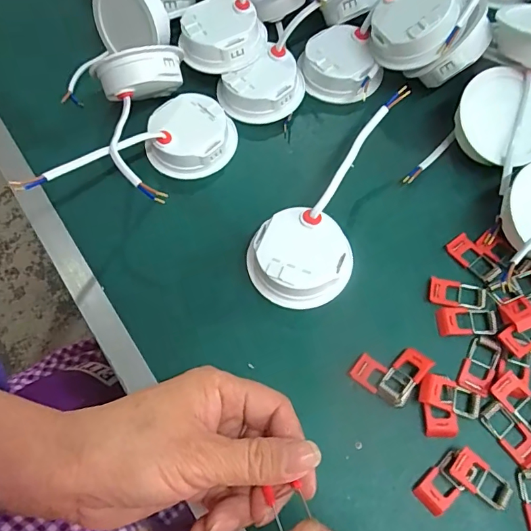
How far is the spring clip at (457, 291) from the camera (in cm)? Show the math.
Edges: (427, 289), (486, 300)
Real span ≈ 4.0 cm
Apparent span = √((486 - 427)² + (300 - 289)²) = 60 px
Focal length ≈ 460 px
Depth = focal length × real span / apparent span = 460 × 4.0 / 60 = 30.7 cm
